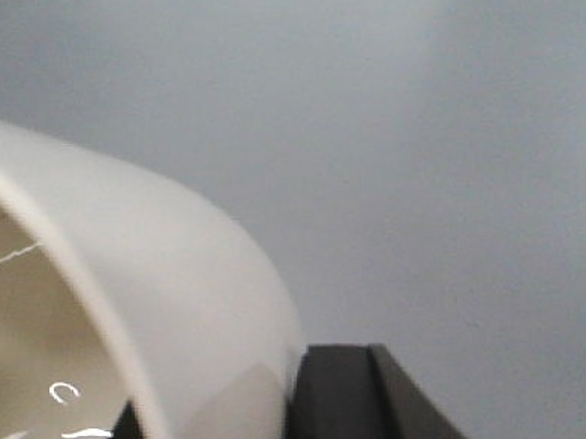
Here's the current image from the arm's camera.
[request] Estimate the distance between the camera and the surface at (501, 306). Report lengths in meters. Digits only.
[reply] 1.32
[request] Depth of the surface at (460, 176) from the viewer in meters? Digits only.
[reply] 1.55
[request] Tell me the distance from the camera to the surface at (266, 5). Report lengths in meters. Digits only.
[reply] 2.07
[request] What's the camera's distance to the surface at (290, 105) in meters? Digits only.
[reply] 1.74
